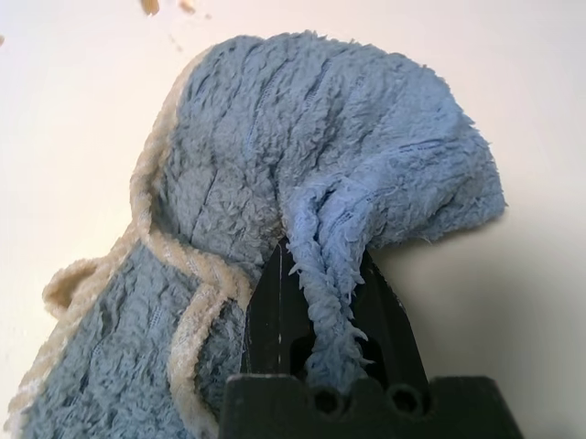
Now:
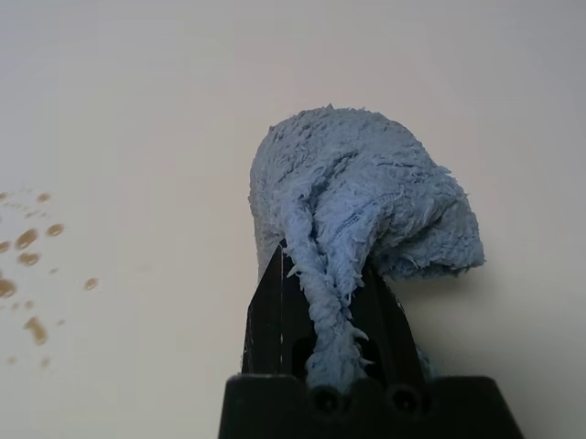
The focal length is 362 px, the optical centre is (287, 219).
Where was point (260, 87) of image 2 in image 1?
out of view
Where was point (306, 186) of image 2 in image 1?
moved
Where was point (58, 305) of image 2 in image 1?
out of view
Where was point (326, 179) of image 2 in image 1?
moved
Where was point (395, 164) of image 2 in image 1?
moved
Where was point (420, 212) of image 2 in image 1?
moved
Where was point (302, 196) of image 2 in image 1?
moved
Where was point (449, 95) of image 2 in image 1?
out of view
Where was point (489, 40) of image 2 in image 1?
out of view
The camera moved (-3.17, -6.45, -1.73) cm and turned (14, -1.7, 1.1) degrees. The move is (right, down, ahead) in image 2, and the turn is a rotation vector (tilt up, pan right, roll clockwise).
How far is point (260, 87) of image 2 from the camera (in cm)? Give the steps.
In image 1: out of view, so can't triangulate
Depth by eye ≈ 27.2 cm
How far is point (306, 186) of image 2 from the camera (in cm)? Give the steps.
In image 1: it moved, so can't triangulate
Depth by eye ≈ 10.7 cm
